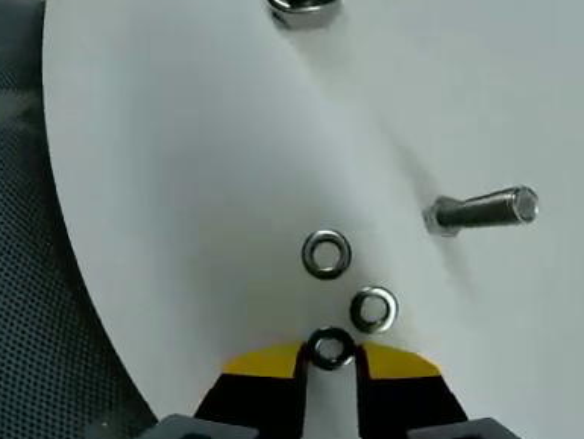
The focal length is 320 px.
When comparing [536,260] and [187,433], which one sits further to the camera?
[536,260]

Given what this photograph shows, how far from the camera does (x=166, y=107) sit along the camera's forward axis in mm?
139

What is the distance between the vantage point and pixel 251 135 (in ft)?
0.438

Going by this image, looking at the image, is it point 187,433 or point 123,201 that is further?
point 123,201

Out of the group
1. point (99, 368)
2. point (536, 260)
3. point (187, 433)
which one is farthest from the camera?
point (99, 368)

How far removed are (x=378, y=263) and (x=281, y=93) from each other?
8.3cm

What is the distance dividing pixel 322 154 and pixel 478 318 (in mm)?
99

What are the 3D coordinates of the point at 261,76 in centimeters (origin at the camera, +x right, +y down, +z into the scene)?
(-1.5, -6.4, 13.5)

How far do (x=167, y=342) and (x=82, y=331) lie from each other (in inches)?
2.32

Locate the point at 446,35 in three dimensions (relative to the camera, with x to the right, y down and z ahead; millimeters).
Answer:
(75, -91, 127)

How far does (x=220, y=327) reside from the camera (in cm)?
13.0

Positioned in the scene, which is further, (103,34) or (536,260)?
(103,34)

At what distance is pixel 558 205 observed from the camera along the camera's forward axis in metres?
0.117

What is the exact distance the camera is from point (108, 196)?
5.49 inches

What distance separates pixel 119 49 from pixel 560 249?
0.258m

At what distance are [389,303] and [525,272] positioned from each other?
0.223 feet

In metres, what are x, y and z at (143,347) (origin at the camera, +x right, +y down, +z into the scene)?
(-0.072, 0.061, 0.133)

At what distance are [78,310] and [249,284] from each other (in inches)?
4.16

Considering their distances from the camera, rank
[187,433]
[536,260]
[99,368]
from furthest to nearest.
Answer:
[99,368]
[536,260]
[187,433]

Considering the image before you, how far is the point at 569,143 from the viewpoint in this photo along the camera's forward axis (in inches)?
4.62

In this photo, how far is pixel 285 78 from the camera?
133 millimetres

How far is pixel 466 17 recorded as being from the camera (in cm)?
12.6

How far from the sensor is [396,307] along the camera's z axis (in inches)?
4.84
